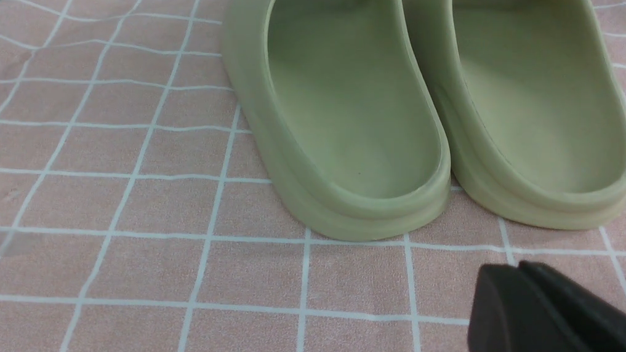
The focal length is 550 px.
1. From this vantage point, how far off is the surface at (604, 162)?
Maybe 280 millimeters.
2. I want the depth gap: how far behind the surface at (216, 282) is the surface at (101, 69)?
My estimate is 116 millimeters.
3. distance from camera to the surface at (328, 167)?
It's roughly 281 millimeters from the lens.
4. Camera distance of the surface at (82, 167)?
311 millimeters or so.
